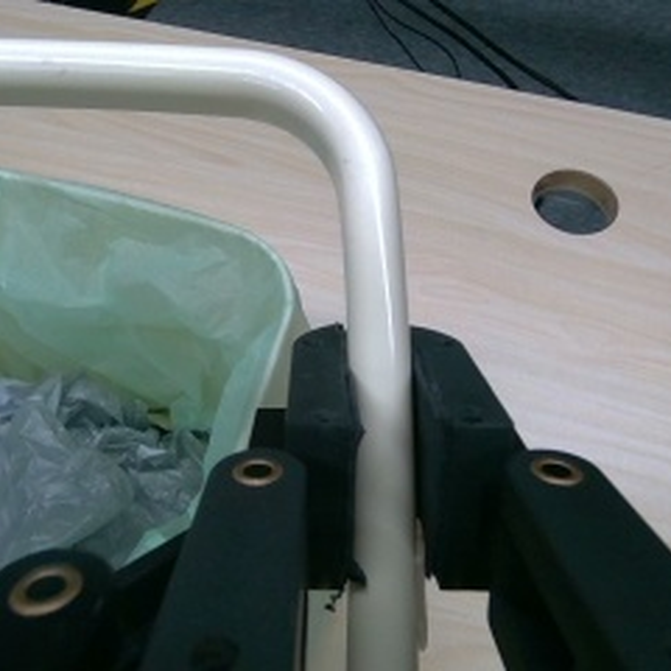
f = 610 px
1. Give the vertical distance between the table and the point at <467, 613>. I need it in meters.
Approximately 0.000 m.
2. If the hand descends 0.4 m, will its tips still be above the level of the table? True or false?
False.
